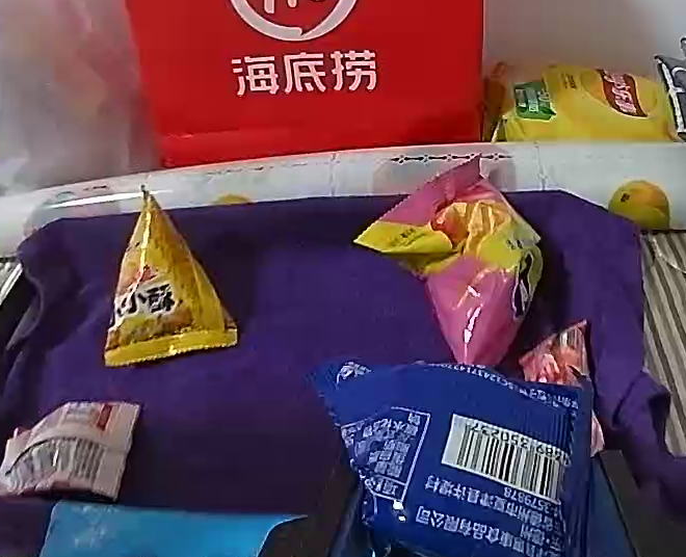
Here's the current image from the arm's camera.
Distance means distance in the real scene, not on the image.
### What's the length of the vector from the point at (53, 423) to the point at (554, 433)?
Around 249 millimetres.

### What's the length of the vector from the point at (272, 385) to the point at (129, 62)?
Around 295 millimetres.

### What's the length of the vector from the point at (59, 72) to the point at (572, 424)?
Around 420 millimetres.

### The point at (554, 433) vs the point at (129, 62): is the first one nearer the camera? Yes or no?
yes

